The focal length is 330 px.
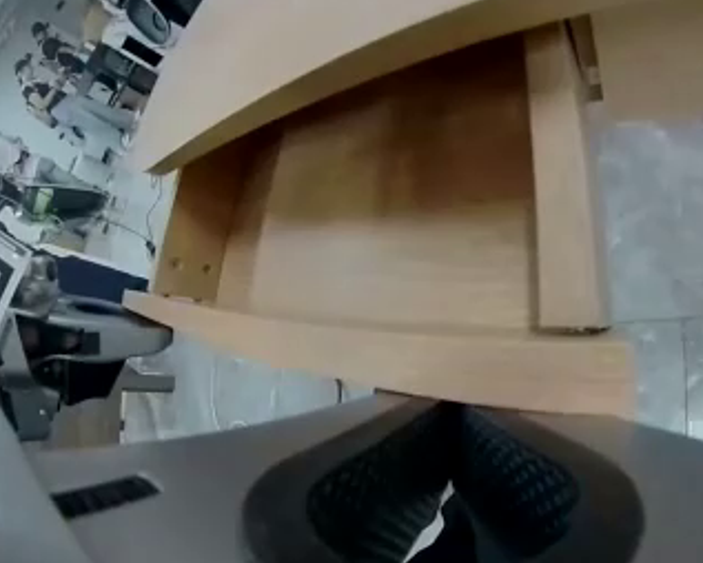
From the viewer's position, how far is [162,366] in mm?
1462

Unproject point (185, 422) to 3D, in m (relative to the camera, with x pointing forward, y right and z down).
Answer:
(1.253, -0.628, 0.530)

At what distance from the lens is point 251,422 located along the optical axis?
0.96 metres

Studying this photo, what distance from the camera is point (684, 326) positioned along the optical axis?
32.5 cm

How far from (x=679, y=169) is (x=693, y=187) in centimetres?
3.7

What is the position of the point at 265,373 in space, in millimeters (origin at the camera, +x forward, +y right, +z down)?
(942, -236, 249)

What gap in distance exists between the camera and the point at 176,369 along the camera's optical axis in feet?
4.46

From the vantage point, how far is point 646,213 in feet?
1.22

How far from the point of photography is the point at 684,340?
324 millimetres

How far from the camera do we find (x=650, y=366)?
355 mm

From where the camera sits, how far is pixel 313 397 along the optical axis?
80.2 cm

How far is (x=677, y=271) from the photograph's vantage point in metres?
0.34

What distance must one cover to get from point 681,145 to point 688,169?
0.05 meters

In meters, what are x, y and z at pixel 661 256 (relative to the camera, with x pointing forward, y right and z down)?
(0.353, 0.442, -0.016)

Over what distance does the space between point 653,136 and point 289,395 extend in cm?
95.3
